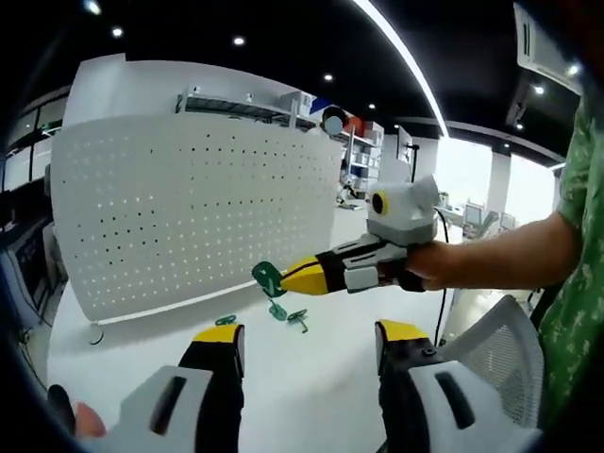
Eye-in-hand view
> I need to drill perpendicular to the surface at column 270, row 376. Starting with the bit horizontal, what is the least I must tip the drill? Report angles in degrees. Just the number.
90
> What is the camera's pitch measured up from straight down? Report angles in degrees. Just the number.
73
